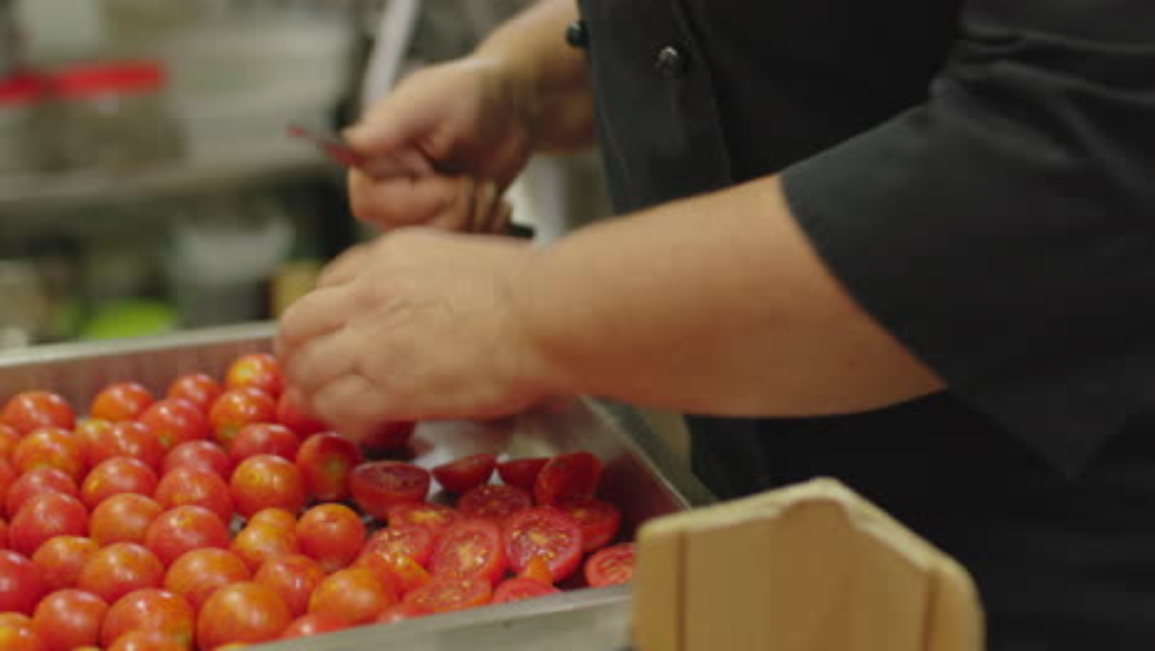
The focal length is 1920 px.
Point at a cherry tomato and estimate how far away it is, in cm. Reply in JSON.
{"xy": [119, 570], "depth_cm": 69.1}
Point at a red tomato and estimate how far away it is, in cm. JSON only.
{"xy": [351, 595], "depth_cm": 66.5}
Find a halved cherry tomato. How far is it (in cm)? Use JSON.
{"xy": [386, 487], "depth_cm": 75.9}
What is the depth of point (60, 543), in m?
0.712
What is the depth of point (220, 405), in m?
0.827
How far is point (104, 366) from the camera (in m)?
0.866
